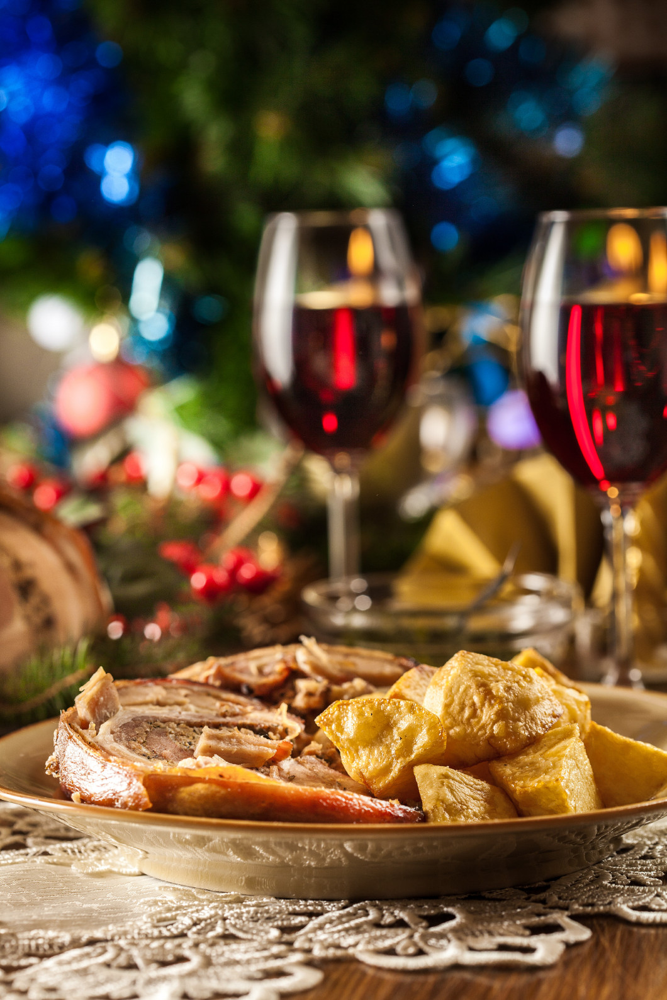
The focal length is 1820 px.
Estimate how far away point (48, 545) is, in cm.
80.0
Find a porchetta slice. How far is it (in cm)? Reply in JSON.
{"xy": [200, 758], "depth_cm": 60.1}
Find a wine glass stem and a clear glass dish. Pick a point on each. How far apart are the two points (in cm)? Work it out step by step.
Wine glass stem: pixel (620, 602), depth ≈ 77.2 cm
Clear glass dish: pixel (443, 621), depth ≈ 80.8 cm
Difference in the image plane ≈ 7.3 cm
Depth difference = 80.8 - 77.2 = 3.6 cm
Straight-line distance = √(difference in the image plane² + depth difference²) = √(7.3² + 3.6²) = 8.1 cm
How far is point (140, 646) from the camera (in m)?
0.80
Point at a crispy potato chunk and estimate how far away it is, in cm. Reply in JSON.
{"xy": [489, 707], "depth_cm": 60.9}
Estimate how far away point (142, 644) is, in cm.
80.0
